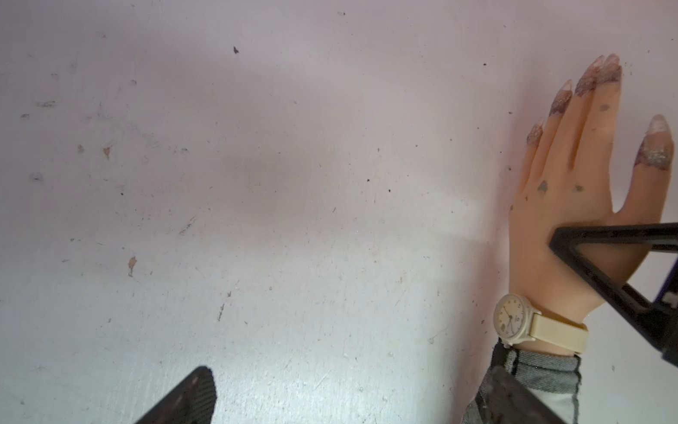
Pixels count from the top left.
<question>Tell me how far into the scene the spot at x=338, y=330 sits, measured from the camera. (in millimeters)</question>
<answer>205 mm</answer>
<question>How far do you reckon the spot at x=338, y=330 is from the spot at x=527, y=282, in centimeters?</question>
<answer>14.9 cm</answer>
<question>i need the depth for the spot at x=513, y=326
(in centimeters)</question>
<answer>21.0 cm</answer>
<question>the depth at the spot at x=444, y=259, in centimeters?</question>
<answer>23.9 cm</answer>
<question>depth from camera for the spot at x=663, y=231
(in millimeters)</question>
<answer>163 mm</answer>
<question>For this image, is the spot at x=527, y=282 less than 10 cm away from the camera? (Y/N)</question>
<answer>N</answer>
